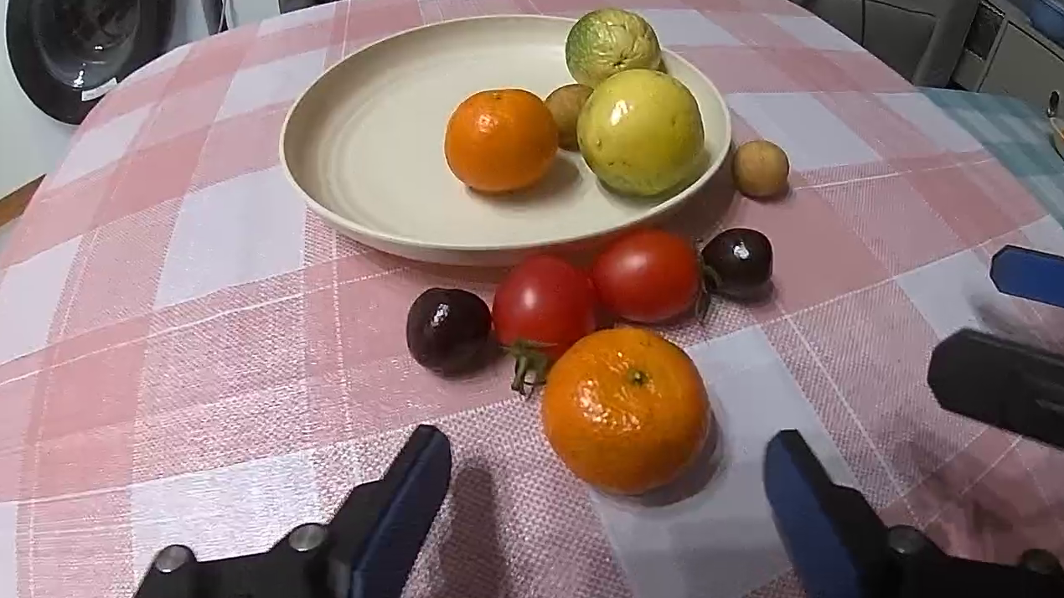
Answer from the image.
Which is the more distant of the loose orange at <625, 411> and the checked tablecloth at <199, 240>?
Answer:
Out of the loose orange at <625, 411> and the checked tablecloth at <199, 240>, the one further from the camera is the checked tablecloth.
Can you estimate how wide the loose orange at <625, 411> actually is?
Answer:
Edge to edge, the loose orange at <625, 411> spans 41 mm.
Could you estimate how far the cream plate at <352, 166> is from the camera?
Answer:
The cream plate at <352, 166> lies at roughly 203 mm from the camera.
Between the loose orange at <625, 411> and the checked tablecloth at <199, 240>, what's the distance?
Answer:
The distance of the loose orange at <625, 411> from the checked tablecloth at <199, 240> is about 197 mm.
